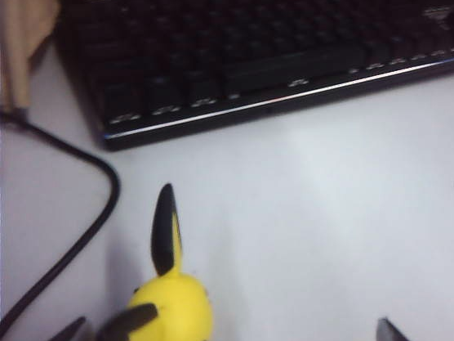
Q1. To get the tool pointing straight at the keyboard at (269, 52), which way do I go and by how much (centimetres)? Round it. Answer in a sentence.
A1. It needs 1 centimeter to the right and 3 centimeters up.

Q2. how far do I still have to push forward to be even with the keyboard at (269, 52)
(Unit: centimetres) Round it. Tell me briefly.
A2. Still 19 centimeters.

